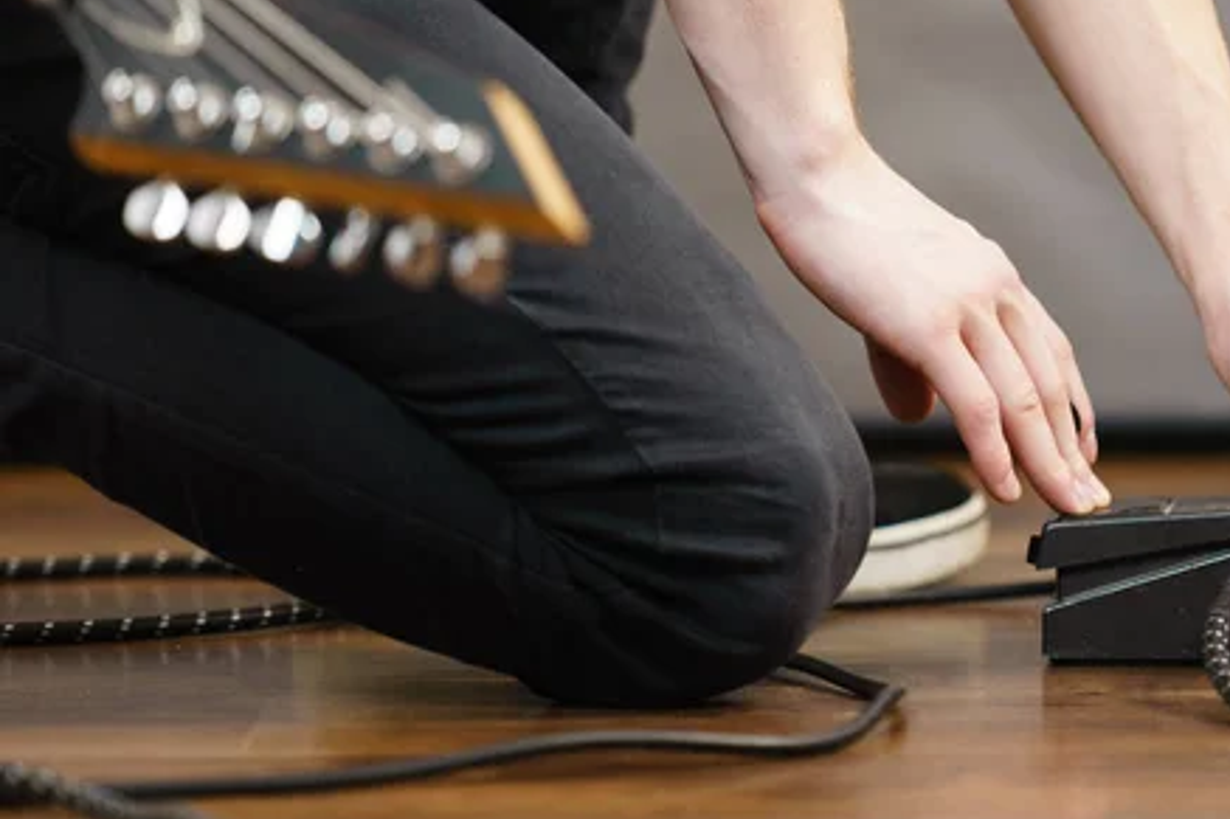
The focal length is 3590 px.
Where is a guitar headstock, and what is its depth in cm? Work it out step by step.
Location: (325, 156)
Endpoints: (83, 111), (578, 206)
Size in pixels = sqrt((578 - 83)^2 + (206 - 111)^2) = 504 px
Real size: about 13.0 cm
Depth = focal length * real size / size in pixels = 3590 * 13.0 / 504 = 92.6 cm
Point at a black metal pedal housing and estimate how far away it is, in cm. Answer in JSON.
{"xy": [1183, 572], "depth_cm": 135.2}
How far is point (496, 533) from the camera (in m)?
1.28
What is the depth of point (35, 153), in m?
1.25
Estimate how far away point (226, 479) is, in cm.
128.3
